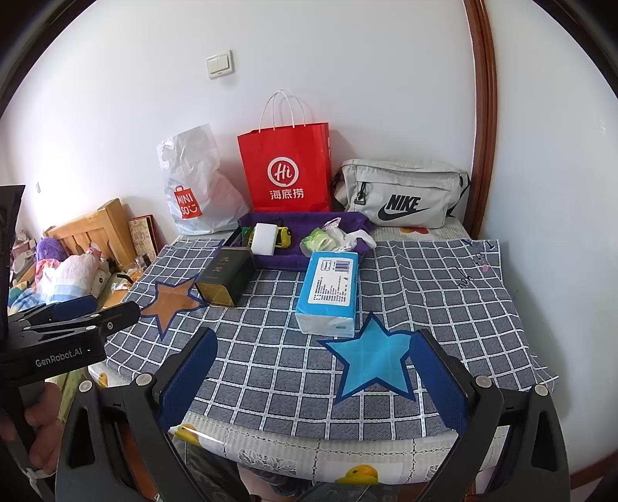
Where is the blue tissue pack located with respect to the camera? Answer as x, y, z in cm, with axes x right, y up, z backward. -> 2.0, -6.1, -36.1
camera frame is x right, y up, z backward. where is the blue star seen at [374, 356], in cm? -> 9.1, -14.1, -33.2
